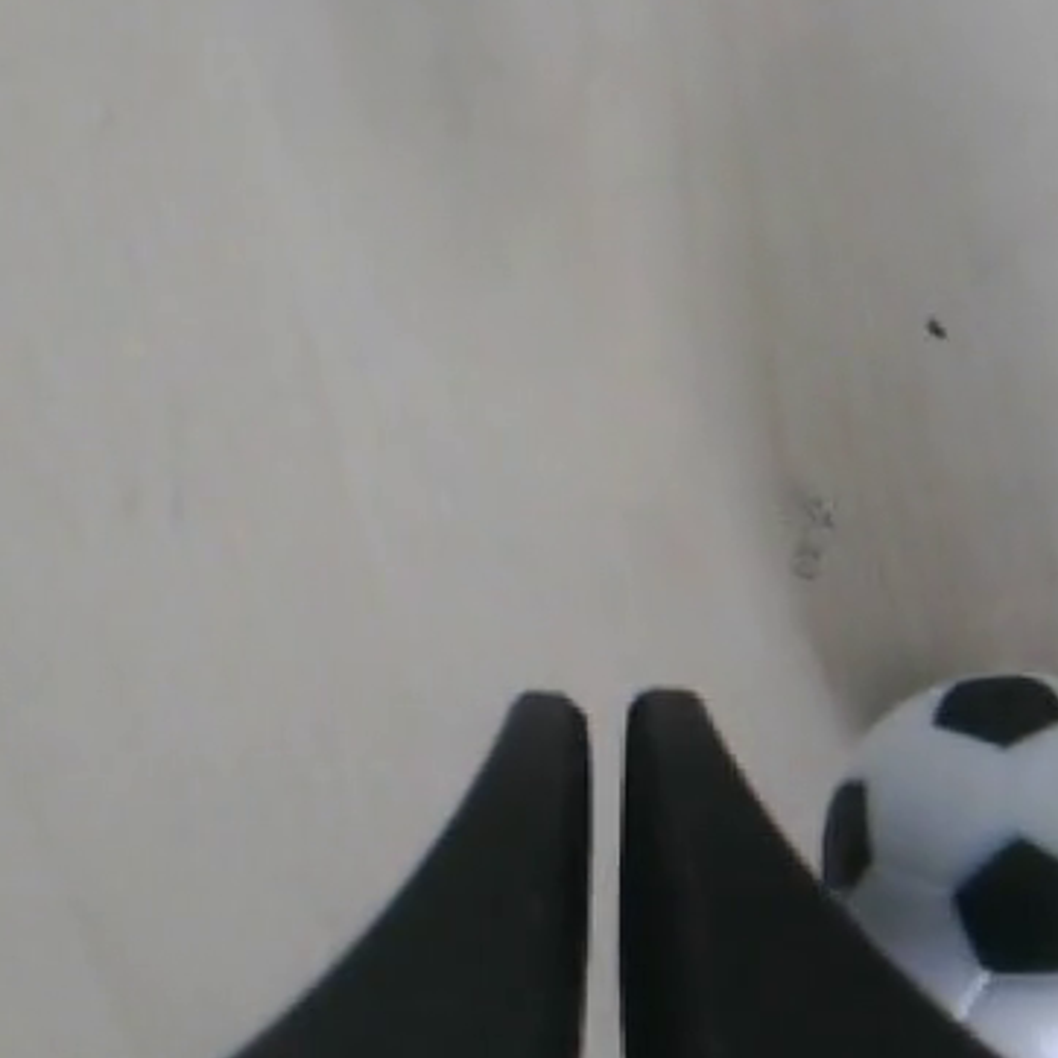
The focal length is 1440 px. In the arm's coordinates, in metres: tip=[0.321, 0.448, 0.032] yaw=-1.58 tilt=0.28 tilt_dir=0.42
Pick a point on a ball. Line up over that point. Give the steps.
Ball: at (1024, 851)
Going straight down, the gripper lands at: (633, 707)
Offset right in the picture ≈ 0.033 m
Offset up in the picture ≈ 0.000 m
Picture right, in the arm's axes = (cos(yaw), sin(yaw)) = (cos(-1.58), sin(-1.58)) = (-0.009, -1.000)
Picture up, in the arm's axes = (-sin(yaw), cos(yaw)) = (1.000, -0.009)
Move = offset right × picture right + offset up × picture up = 0.033 × (-0.009, -1.000) + 0.000 × (1.000, -0.009) = (0.000, -0.033) m
Target = tip + move = (0.321, 0.448) + (0.000, -0.033) = (0.321, 0.415) m
Length of the move = √(0.000² + (-0.033)²) = 0.033 m
Lined up to begin with (within 0.02 m)? 0.033 ≥ 0.02, so no
